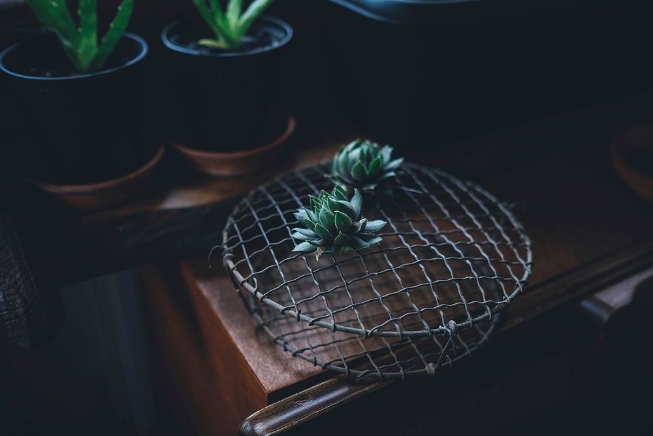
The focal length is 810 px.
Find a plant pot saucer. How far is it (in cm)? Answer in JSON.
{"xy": [104, 187], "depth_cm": 63.6}
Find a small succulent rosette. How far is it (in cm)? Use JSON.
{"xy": [335, 224], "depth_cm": 53.0}
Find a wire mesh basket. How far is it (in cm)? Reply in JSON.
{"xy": [384, 280], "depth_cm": 66.1}
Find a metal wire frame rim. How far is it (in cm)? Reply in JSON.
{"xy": [389, 332], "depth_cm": 52.2}
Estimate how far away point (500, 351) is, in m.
0.646
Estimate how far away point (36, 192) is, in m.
0.636
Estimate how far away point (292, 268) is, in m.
0.665
